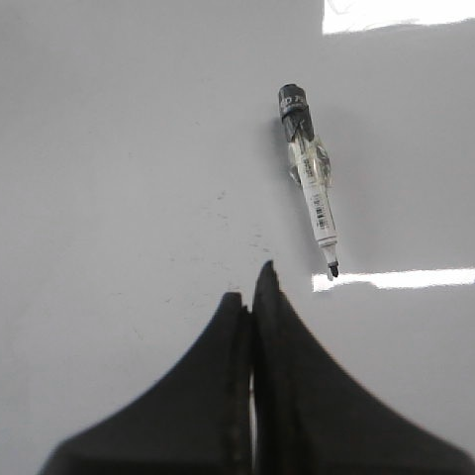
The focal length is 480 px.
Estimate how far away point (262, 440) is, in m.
0.093
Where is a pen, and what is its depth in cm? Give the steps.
Location: (309, 158)
Edges: (295, 84), (327, 265)
Apparent span = √((327 - 295)² + (265 - 84)²) = 184 px
Actual span ≈ 12.8 cm
Depth = focal length · actual span / apparent span = 480 · 12.8 / 184 = 33.4 cm
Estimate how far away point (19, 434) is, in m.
0.330
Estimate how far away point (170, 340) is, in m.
0.337
